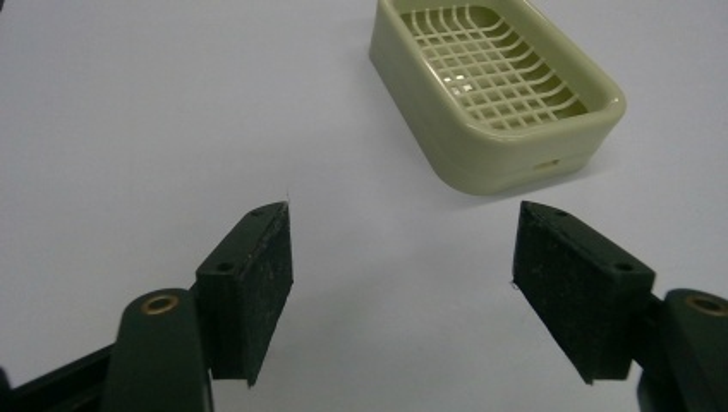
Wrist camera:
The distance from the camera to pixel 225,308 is 3 in.
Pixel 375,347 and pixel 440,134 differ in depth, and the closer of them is pixel 375,347.
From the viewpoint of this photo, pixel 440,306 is 5 in away.
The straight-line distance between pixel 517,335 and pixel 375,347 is 2 in.
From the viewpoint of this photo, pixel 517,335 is 5 in away.
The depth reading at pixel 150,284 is 5 in.
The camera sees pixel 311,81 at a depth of 8 in.
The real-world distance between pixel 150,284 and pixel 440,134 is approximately 5 in.
